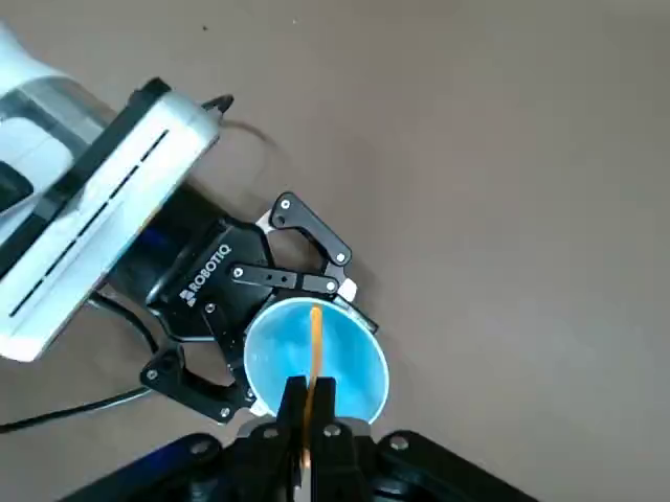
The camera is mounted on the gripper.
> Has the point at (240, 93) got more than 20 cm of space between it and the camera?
Yes.
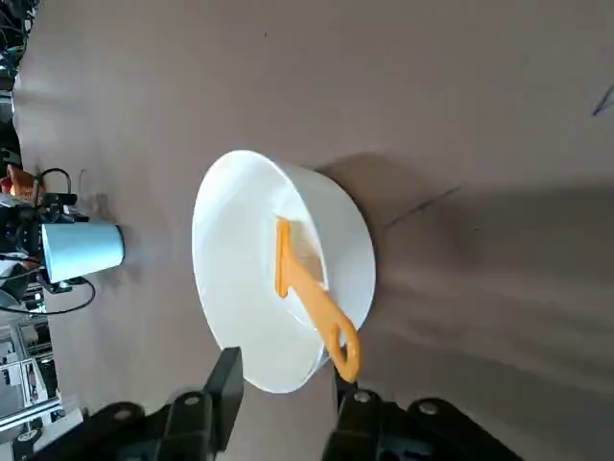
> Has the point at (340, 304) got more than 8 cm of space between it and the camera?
Yes.
